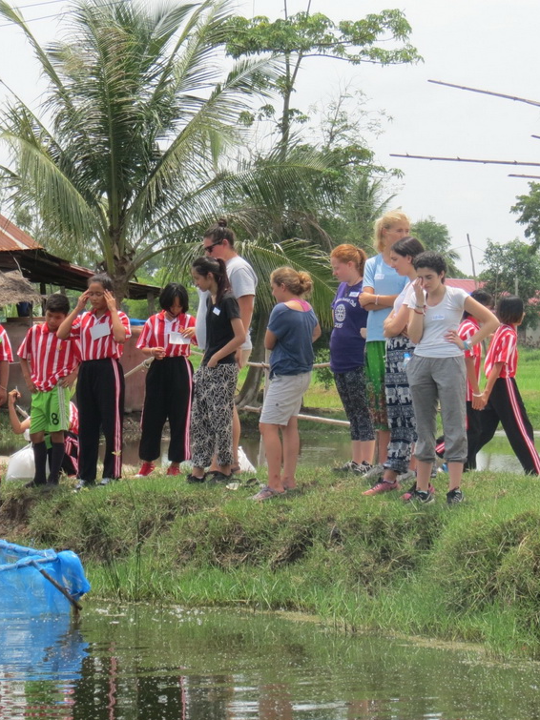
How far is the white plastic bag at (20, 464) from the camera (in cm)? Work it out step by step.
Edge pixels: (29, 442), (29, 481)
Actual size ≈ 32.9 cm
Size in pixels = 481 - 442 = 39 px
Focal length ≈ 2470 px
Distance from the camera = focal length * actual size / size in pixels = 2470 * 32.9 / 39 = 2083.7 cm
